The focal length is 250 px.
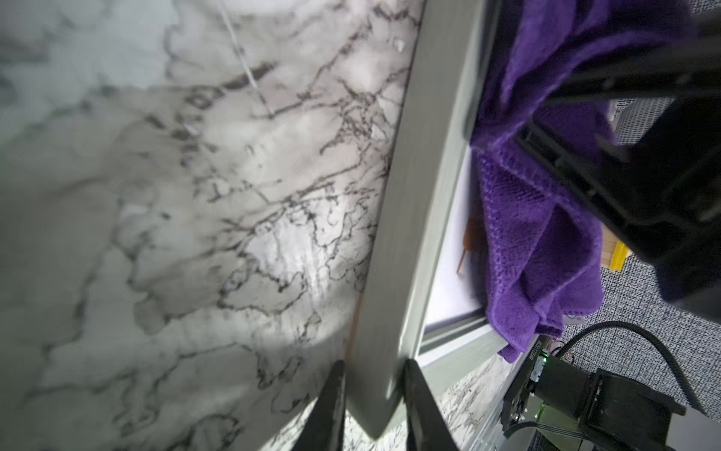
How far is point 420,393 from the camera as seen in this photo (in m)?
0.071

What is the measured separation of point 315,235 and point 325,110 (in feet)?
0.107

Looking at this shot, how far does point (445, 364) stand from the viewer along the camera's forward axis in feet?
0.402

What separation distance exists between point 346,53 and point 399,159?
3.1 cm

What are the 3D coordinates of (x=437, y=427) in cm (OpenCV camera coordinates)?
(1.8, 4.6, 6.2)

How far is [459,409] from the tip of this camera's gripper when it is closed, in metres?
0.180

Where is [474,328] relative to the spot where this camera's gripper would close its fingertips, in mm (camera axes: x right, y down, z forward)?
(62, 4, 49)

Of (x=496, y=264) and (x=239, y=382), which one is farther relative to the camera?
(x=496, y=264)

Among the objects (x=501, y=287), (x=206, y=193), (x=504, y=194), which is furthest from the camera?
(x=501, y=287)

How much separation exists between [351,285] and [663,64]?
0.109 metres

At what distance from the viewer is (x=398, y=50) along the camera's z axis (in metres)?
0.075

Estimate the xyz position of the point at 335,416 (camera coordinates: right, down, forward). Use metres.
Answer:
(-0.008, 0.048, 0.067)

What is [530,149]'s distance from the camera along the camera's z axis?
9.3 cm

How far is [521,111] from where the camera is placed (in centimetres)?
7.7

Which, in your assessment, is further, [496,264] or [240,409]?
[496,264]

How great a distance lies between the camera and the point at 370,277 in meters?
0.087

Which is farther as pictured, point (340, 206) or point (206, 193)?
point (340, 206)

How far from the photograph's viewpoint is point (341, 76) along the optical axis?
68mm

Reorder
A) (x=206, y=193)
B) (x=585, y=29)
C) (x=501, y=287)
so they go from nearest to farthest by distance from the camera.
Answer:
(x=206, y=193) < (x=585, y=29) < (x=501, y=287)

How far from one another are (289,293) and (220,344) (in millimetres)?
20

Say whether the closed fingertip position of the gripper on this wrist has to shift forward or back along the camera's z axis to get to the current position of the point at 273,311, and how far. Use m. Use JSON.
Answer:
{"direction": "back", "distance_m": 0.024}

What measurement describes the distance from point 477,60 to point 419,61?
1.7cm

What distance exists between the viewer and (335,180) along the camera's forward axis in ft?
0.245

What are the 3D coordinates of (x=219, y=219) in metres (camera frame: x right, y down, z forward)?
(-0.033, -0.001, 0.057)

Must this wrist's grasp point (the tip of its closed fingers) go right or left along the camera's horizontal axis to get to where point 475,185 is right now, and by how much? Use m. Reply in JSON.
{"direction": "right", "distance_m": 0.051}

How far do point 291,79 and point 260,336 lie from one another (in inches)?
2.51

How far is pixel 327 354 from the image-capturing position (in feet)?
0.299
